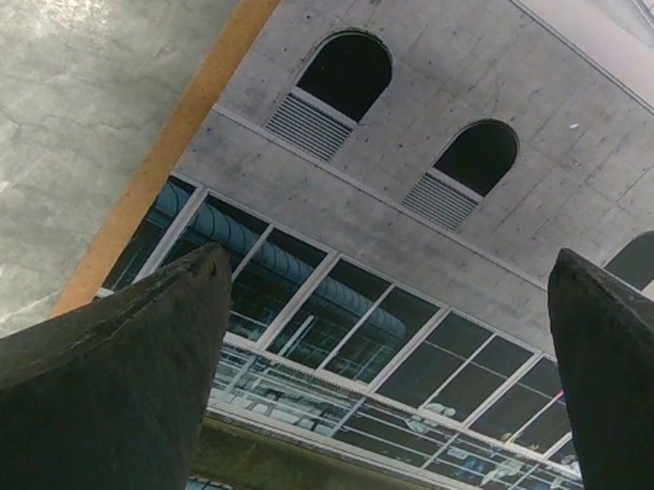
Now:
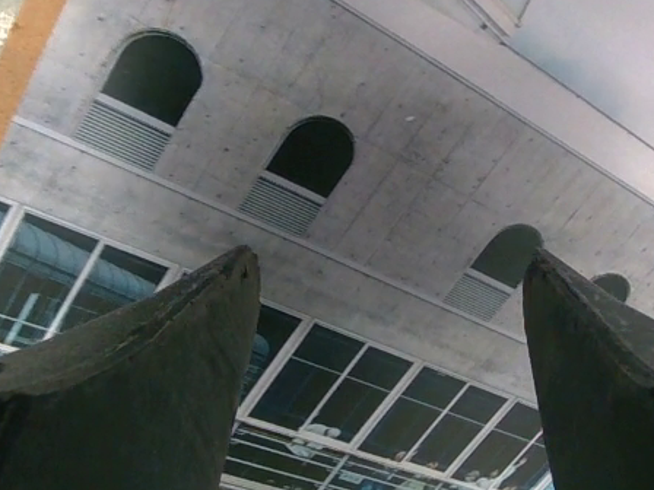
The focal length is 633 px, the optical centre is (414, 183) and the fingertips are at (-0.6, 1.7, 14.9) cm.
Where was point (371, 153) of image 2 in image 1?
[532, 157]
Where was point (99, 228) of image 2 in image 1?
[272, 212]
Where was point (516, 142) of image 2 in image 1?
out of view
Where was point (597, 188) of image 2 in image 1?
out of view
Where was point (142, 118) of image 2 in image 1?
[329, 112]
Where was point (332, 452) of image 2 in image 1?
[444, 430]
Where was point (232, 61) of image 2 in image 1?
[421, 63]
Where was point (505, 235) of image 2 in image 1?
[641, 240]
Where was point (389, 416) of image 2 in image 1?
[502, 400]
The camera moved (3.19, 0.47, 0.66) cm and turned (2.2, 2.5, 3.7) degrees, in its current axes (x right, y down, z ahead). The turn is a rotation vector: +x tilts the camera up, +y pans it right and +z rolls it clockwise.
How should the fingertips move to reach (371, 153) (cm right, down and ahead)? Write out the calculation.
Match in image 1: (532, 157)
Lens distortion: small
With the camera's turn undone = (532, 157) rotated by (-2.2, -2.5, -3.7) degrees = (502, 175)
Shift in x = 502 - 371 = 131 px
Pixels from centre = 502 - 414 = 88 px
Depth = (focal length * move right - pixels from centre * move ahead) / shift = (633 * 3.19 - 88 * 0.66) / 131 = (2019.27 - 58.08) / 131 = 1961.19 / 131 = 15.0 cm
Right of the camera = (x - centre x) * depth / focal length = (371 - 414) * 15.0 / 633 = -1.0 cm
Down from the camera = (y - centre y) * depth / focal length = (153 - 183) * 15.0 / 633 = -0.7 cm
Offset = (right, down, depth) - fingertips = (-1.0, -0.7, 15.0) - (-0.6, 1.7, 14.9) = (-0.4, -2.4, 0.1) cm
Between the fingers? no
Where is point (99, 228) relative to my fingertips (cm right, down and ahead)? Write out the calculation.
Match in image 1: (272, 212)
Lens distortion: small
With the camera's turn undone = (272, 212) rotated by (-2.2, -2.5, -3.7) degrees = (245, 247)
Shift in x = 245 - 99 = 146 px
Pixels from centre = 245 - 414 = -169 px
Depth = (focal length * move right - pixels from centre * move ahead) / shift = (633 * 3.19 - (-169) * 0.66) / 146 = (2019.27 - (-111.54)) / 146 = 2130.81 / 146 = 14.6 cm
Right of the camera = (x - centre x) * depth / focal length = (99 - 414) * 14.6 / 633 = -7.3 cm
Down from the camera = (y - centre y) * depth / focal length = (228 - 183) * 14.6 / 633 = 1.0 cm
Offset = (right, down, depth) - fingertips = (-7.3, 1.0, 14.6) - (-0.6, 1.7, 14.9) = (-6.7, -0.7, -0.3) cm
Between the fingers? no
